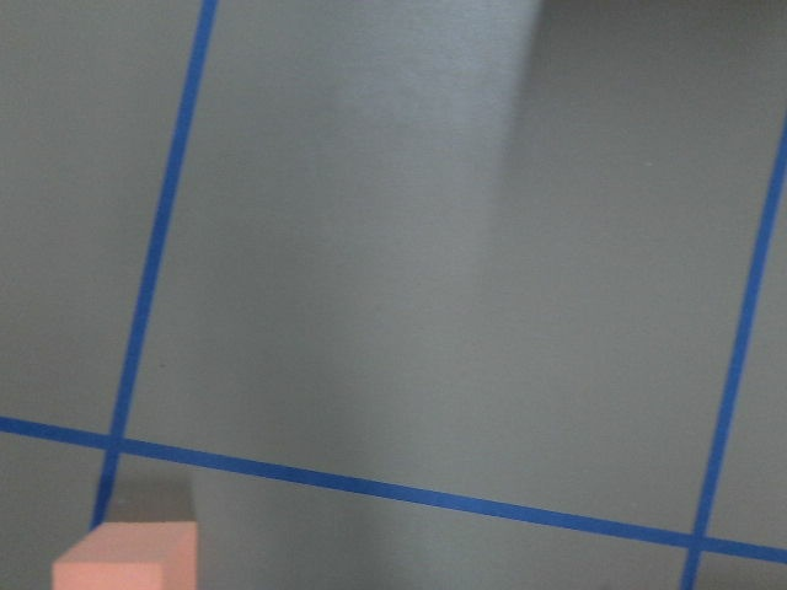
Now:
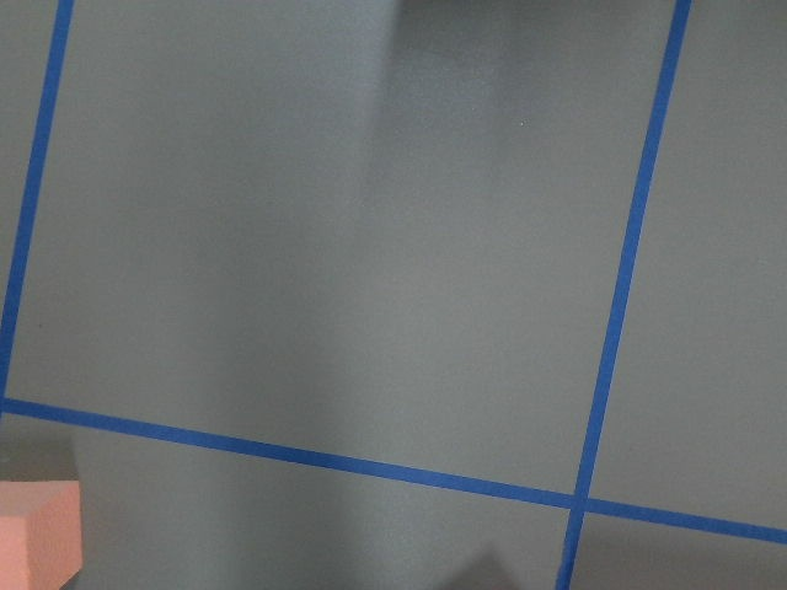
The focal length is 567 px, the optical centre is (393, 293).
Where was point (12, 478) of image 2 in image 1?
[129, 518]
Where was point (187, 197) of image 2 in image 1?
[306, 236]
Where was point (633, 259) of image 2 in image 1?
[755, 298]
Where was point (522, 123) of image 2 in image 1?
[644, 161]
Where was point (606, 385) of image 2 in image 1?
[726, 424]
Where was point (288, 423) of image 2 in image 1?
[405, 463]
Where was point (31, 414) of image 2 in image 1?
[148, 454]
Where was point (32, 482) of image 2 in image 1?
[150, 522]
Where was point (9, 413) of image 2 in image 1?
[126, 453]
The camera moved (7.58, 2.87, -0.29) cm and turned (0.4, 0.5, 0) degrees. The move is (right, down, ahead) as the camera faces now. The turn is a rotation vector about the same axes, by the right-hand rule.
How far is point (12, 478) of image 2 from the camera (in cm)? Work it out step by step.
Same point in image 1: (129, 518)
Lens distortion: small
With the camera's turn undone = (129, 518) rotated by (-0.4, -0.5, 0) degrees = (122, 524)
Shift in x = 122 - 12 = 110 px
Pixels from centre = 122 - 393 = -271 px
Depth = (focal length × move right - pixels from centre × move ahead) / shift = (567 × 7.58 - (-271) × (-0.29)) / 110 = (4297.86 - 78.59) / 110 = 4219.27 / 110 = 38.4 cm
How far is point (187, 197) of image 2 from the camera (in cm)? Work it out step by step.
Same point in image 1: (306, 236)
Lens distortion: small
With the camera's turn undone = (306, 236) rotated by (-0.4, -0.5, 0) degrees = (301, 240)
Shift in x = 301 - 187 = 114 px
Pixels from centre = 301 - 393 = -92 px
Depth = (focal length × move right - pixels from centre × move ahead) / shift = (567 × 7.58 - (-92) × (-0.29)) / 114 = (4297.86 - 26.68) / 114 = 4271.18 / 114 = 37.5 cm
